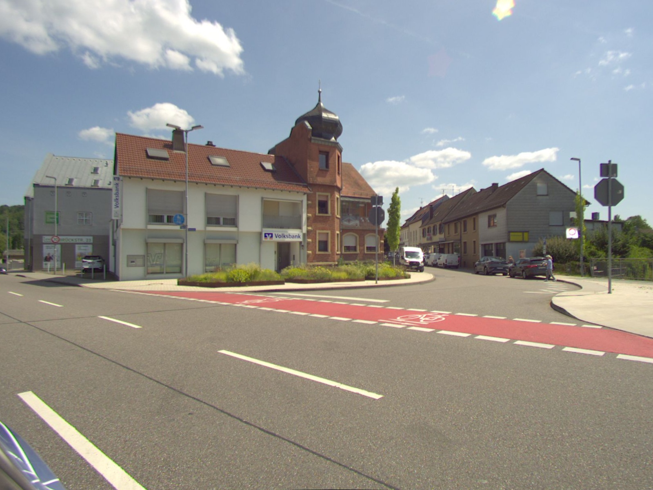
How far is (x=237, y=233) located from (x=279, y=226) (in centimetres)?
307

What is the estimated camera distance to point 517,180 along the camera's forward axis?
43794mm

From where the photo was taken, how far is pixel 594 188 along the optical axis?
513 inches

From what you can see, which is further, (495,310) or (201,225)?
(201,225)

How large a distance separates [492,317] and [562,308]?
2.18m

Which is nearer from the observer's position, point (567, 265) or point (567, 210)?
point (567, 265)

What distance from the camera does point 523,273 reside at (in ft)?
92.6

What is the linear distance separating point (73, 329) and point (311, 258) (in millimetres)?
22414

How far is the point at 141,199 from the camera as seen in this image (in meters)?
24.6

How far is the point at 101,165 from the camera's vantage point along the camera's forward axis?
46.9 metres

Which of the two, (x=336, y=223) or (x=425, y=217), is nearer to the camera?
(x=336, y=223)

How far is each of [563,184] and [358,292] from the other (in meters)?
31.9

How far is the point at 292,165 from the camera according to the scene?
3238cm

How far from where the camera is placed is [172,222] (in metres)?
25.8

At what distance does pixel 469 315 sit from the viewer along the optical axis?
353 inches

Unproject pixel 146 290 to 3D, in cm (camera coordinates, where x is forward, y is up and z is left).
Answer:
(1938, -209, 842)

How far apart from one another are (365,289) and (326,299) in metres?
4.96

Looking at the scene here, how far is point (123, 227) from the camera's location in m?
24.1

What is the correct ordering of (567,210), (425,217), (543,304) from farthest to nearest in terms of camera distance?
(425,217)
(567,210)
(543,304)

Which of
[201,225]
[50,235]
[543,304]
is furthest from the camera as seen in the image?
[50,235]

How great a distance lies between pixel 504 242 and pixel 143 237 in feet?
105

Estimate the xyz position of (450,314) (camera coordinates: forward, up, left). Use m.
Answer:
(9.41, -1.58, -2.89)

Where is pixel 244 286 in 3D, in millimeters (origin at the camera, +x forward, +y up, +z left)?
(18824, -1869, 3751)
